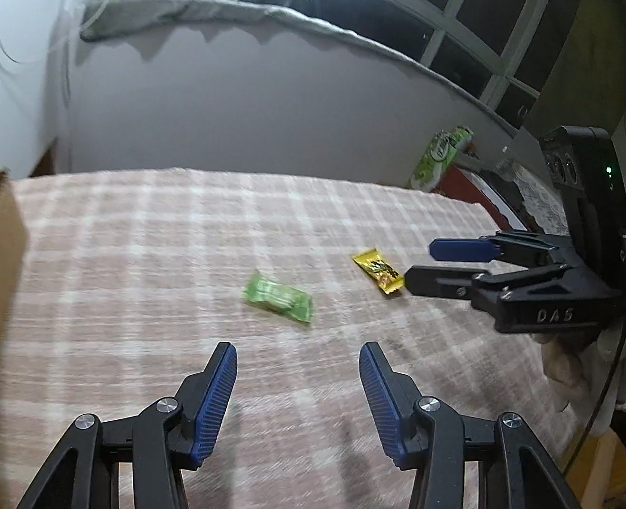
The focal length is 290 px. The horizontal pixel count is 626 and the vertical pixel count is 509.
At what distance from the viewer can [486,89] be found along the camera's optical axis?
5.294 feet

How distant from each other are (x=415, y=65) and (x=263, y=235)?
2.445ft

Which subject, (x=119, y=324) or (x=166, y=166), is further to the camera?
(x=166, y=166)

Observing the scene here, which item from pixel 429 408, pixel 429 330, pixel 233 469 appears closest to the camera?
pixel 429 408

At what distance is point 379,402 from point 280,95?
698 mm

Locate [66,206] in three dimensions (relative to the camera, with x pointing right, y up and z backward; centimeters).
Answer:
(-21.1, 4.6, -18.2)

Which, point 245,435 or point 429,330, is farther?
point 429,330

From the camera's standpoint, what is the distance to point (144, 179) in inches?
9.33

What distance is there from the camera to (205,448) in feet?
0.22

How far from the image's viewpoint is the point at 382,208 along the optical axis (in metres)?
0.34

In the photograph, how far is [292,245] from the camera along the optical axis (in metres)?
0.24

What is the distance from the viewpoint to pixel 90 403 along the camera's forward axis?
4.07 inches

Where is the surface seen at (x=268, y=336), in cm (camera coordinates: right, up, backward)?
(-2.7, -5.1, -17.5)

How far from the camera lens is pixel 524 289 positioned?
4.48 inches

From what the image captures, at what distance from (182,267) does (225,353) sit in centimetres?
10.4

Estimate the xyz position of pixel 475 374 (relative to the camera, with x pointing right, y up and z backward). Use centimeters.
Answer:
(14.1, -10.0, -20.5)

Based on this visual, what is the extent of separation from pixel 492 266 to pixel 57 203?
504 millimetres

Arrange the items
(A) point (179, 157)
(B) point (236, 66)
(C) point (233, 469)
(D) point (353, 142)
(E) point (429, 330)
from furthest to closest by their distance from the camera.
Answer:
(D) point (353, 142) → (A) point (179, 157) → (B) point (236, 66) → (E) point (429, 330) → (C) point (233, 469)

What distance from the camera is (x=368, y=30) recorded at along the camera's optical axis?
115.0cm

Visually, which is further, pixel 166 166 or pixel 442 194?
pixel 442 194

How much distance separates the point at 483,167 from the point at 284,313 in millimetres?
1116

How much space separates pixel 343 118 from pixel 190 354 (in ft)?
2.42

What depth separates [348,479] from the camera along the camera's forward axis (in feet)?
0.40
